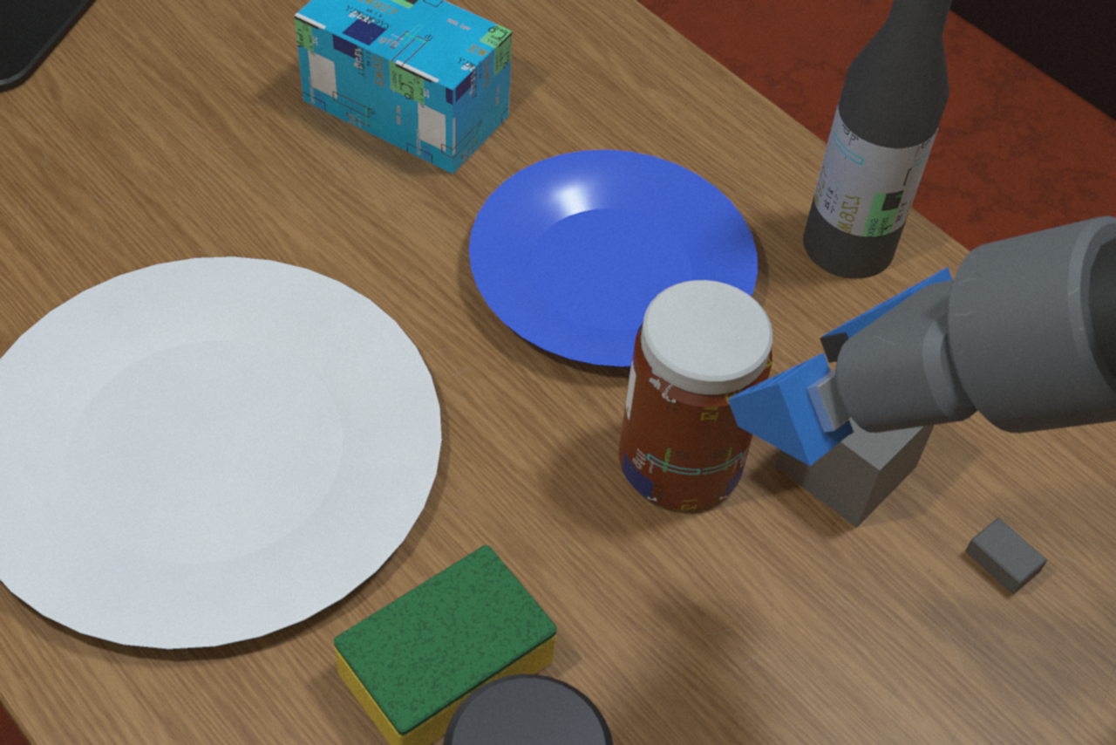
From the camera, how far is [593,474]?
86.2cm

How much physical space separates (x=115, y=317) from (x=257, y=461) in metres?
0.134

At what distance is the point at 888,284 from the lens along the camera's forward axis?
37.89 inches

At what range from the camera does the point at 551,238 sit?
0.966 metres

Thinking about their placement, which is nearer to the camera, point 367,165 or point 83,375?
point 83,375

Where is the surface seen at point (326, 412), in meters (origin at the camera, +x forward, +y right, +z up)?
(0.874, -0.134, -0.023)

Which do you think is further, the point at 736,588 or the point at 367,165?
the point at 367,165

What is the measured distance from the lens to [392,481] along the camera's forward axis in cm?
83.8

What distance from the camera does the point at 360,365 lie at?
88.8cm

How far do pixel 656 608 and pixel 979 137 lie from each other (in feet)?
5.170

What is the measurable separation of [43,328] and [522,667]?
356 millimetres

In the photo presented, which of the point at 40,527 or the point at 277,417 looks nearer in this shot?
the point at 40,527

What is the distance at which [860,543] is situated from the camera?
844mm

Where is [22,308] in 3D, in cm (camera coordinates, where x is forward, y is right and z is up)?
(91.4, -32.5, 3.9)

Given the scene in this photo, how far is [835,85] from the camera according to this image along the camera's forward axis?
2.259m

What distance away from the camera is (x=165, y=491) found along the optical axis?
2.741 ft

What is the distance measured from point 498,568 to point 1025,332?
0.335 m

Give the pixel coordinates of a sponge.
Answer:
(443, 646)

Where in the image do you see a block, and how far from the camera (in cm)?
[1005,556], 82.6 cm
